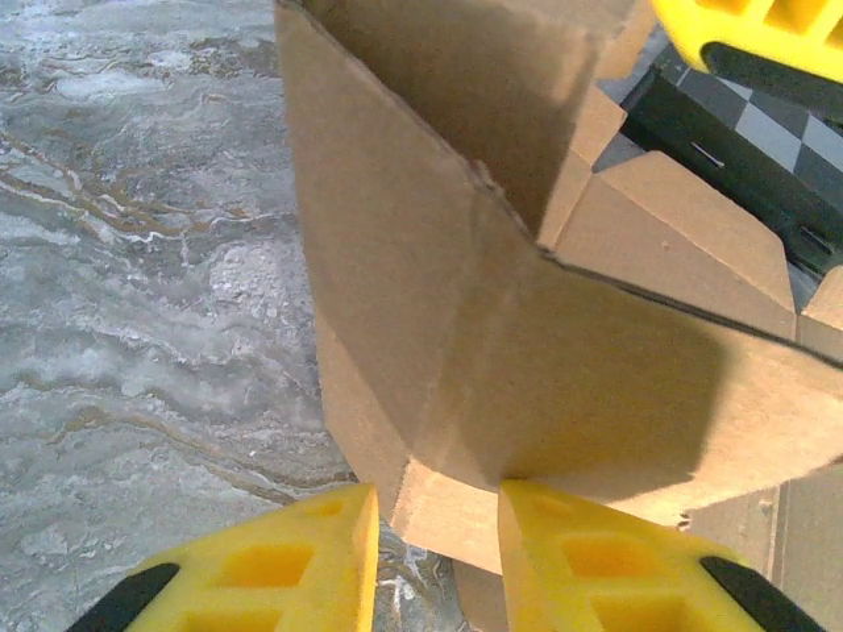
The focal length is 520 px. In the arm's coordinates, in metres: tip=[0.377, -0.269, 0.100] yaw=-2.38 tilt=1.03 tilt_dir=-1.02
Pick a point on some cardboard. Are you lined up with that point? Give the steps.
Cardboard: at (481, 361)
Going straight down, the gripper lands at: (353, 560)
Error right in the picture ≈ -0.005 m (as if seen from straight overhead; perspective puts the point's pixel right of the landing spot)
Error up in the picture ≈ 0.013 m
Picture right, in the arm's axes = (cos(yaw), sin(yaw)) = (cos(-2.38), sin(-2.38)) = (-0.724, -0.690)
Picture up, in the arm's axes = (-sin(yaw), cos(yaw)) = (0.690, -0.724)
Move = error right * picture right + error up * picture up = -0.005 * (-0.724, -0.690) + 0.013 * (0.690, -0.724) = (0.013, -0.006) m
Target = tip + move = (0.377, -0.269) + (0.013, -0.006) = (0.390, -0.275) m
Distance to move = sqrt(0.013^2 + (-0.006)^2) = 0.014 m
Lined up (within 0.02 m)? 0.014 < 0.02, so yes
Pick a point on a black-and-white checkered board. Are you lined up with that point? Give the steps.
Black-and-white checkered board: at (777, 125)
Going straight down, the gripper lands at: (353, 560)
Error right in the picture ≈ 0.226 m
Error up in the picture ≈ 0.235 m
Picture right, in the arm's axes = (cos(yaw), sin(yaw)) = (cos(-2.38), sin(-2.38)) = (-0.724, -0.690)
Picture up, in the arm's axes = (-sin(yaw), cos(yaw)) = (0.690, -0.724)
Move = error right * picture right + error up * picture up = 0.226 * (-0.724, -0.690) + 0.235 * (0.690, -0.724) = (-0.001, -0.326) m
Target = tip + move = (0.377, -0.269) + (-0.001, -0.326) = (0.376, -0.595) m
Distance to move = sqrt((-0.001)^2 + (-0.326)^2) = 0.326 m
Lined up (within 0.02 m)? 0.326 >= 0.02, so no
